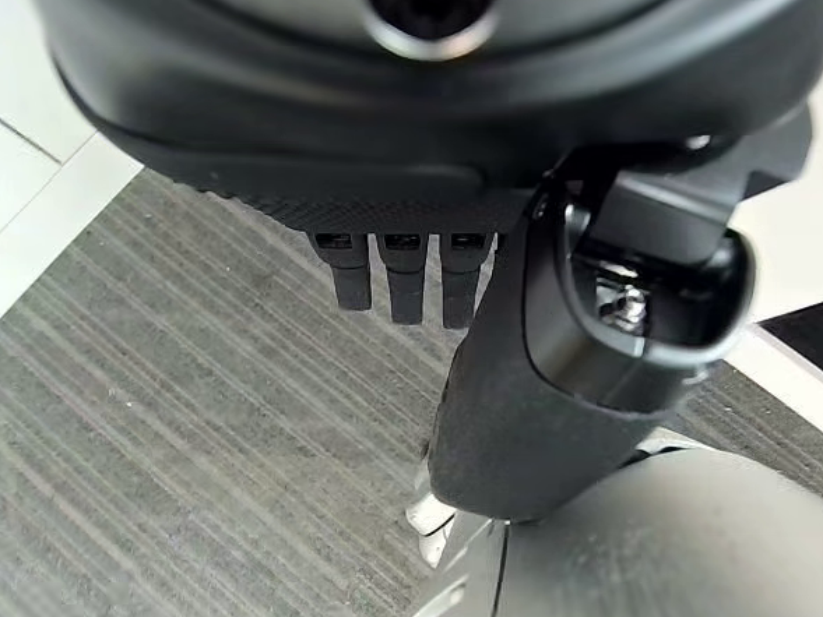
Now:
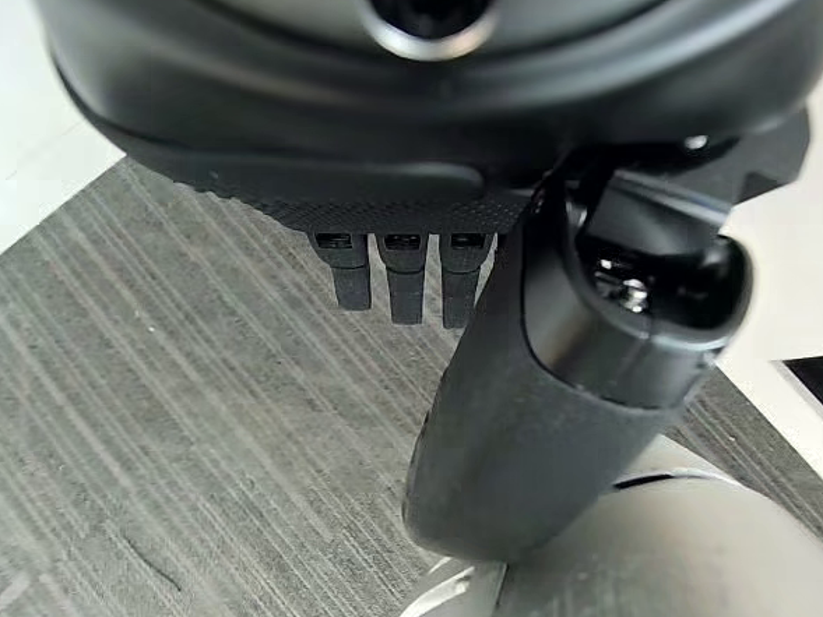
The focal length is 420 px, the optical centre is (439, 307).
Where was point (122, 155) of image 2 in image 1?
[73, 235]
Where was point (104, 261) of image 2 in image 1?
[70, 344]
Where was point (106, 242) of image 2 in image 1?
[70, 324]
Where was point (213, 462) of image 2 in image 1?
[213, 528]
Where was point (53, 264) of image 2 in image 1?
[20, 358]
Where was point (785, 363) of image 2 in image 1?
[761, 326]
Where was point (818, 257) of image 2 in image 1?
[765, 220]
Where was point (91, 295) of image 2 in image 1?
[63, 380]
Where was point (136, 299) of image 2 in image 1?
[108, 376]
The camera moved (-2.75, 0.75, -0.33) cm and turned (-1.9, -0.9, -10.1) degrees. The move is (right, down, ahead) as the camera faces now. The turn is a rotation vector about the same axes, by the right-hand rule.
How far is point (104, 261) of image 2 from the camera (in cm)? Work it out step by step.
In image 1: (70, 344)
Lens distortion: small
Without the rotation = (70, 344) rotated by (1.9, 0.9, 10.1) degrees = (82, 266)
Parallax in x = 82 - 104 = -22 px
Pixels from centre = 82 - 439 = -357 px
Depth = (focal length * move right - pixels from centre * move ahead) / parallax = (420 * (-2.75) - (-357) * (-0.33)) / (-22) = (-1155 - 117.81) / (-22) = -1272.81 / (-22) = 57.9 cm
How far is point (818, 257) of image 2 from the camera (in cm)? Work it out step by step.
In image 1: (765, 220)
Lens distortion: small
Without the rotation = (765, 220) rotated by (1.9, 0.9, 10.1) degrees = (789, 265)
Parallax in x = 789 - 818 = -29 px
Pixels from centre = 789 - 439 = 350 px
Depth = (focal length * move right - pixels from centre * move ahead) / parallax = (420 * (-2.75) - 350 * (-0.33)) / (-29) = (-1155 - (-115.5)) / (-29) = -1039.5 / (-29) = 35.8 cm
